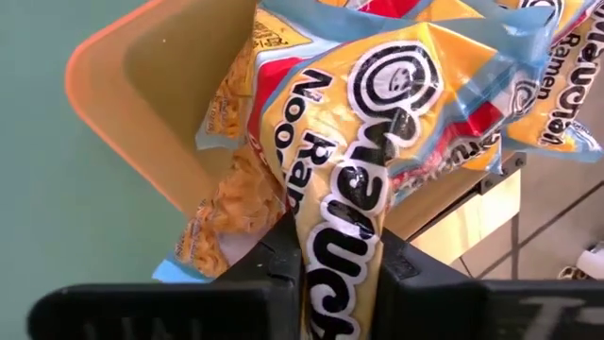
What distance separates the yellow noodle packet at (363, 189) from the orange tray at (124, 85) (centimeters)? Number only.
15.0
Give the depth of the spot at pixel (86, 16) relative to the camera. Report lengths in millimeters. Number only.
147
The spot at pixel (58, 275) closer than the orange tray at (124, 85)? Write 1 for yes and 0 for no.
0
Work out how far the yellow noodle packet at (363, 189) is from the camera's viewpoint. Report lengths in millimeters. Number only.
73
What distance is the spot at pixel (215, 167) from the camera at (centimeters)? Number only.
20.1
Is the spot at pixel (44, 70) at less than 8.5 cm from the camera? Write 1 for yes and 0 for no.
0
